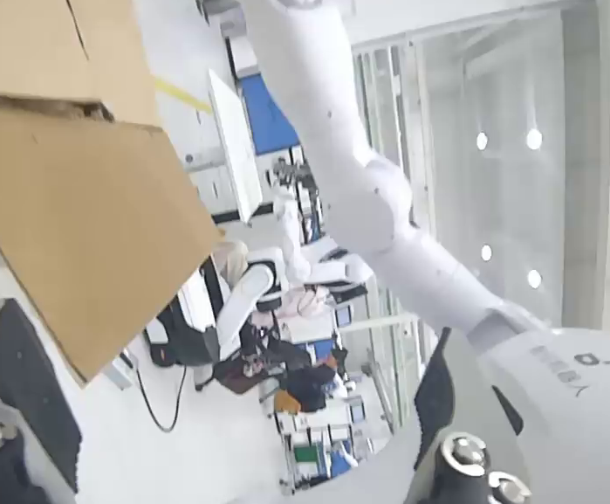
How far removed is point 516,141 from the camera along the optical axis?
737.0 cm

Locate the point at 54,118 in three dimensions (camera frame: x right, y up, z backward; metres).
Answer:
(-0.136, 0.074, -0.218)

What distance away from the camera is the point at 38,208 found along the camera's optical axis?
167 millimetres

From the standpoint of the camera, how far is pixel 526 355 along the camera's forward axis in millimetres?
409

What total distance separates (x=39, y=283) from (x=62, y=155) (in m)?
0.09

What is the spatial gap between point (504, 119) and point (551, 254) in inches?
95.18

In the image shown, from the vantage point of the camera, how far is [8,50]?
181mm

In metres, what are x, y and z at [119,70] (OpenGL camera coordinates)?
(-0.143, 0.142, -0.324)

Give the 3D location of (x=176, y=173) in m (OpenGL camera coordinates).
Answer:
(-0.120, 0.075, -0.392)

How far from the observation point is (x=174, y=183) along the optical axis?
14.65 inches

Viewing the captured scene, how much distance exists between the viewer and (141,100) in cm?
36.4

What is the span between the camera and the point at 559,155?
7397 millimetres

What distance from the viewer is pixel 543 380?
1.224 feet

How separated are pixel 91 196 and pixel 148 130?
6.94 inches

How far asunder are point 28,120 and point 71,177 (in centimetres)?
3.2

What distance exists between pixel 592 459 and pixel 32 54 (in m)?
0.43

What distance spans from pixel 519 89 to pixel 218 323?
6832 mm

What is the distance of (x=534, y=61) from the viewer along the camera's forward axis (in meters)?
7.13
